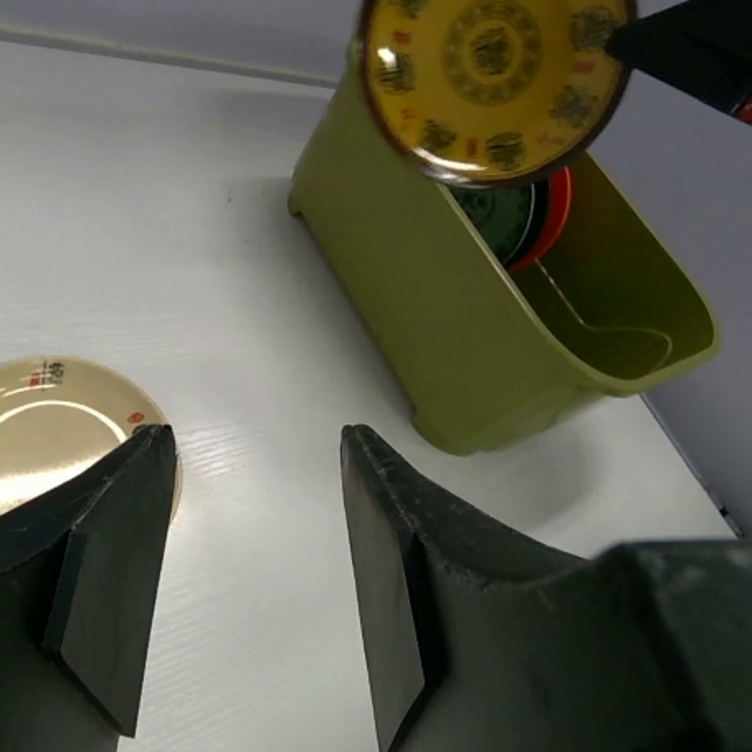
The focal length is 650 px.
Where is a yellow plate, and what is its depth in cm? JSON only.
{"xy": [494, 81], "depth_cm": 34.6}
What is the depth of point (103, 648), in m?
0.091
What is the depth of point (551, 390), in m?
0.458
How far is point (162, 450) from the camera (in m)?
0.135
